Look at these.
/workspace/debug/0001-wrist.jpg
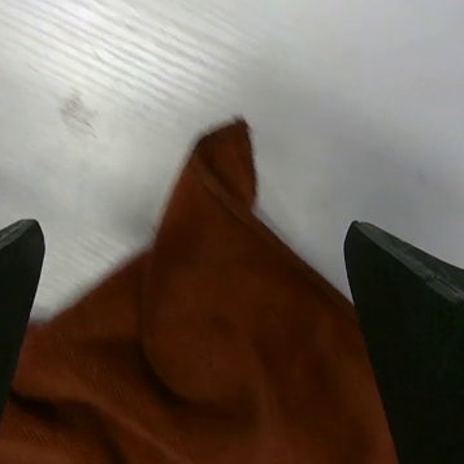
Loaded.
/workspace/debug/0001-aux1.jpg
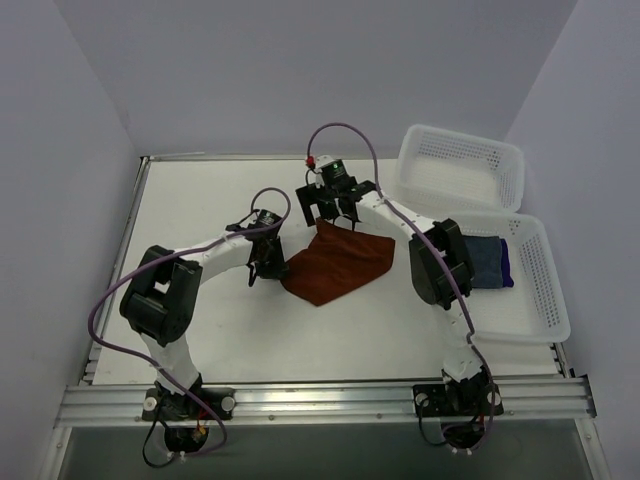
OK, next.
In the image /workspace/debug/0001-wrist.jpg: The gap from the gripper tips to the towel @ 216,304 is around 7 cm.
